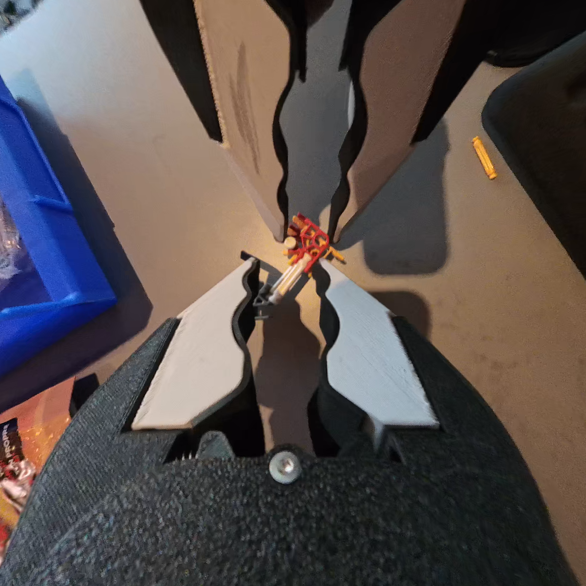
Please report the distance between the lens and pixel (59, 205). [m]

About 0.160m from the camera.

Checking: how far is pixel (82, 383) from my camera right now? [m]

Around 0.199m.

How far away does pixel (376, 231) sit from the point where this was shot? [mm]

I'd say 170mm.

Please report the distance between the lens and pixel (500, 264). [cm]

Looks like 16.0cm.

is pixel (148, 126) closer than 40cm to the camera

yes

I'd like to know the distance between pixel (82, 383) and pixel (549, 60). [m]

Around 0.344m.

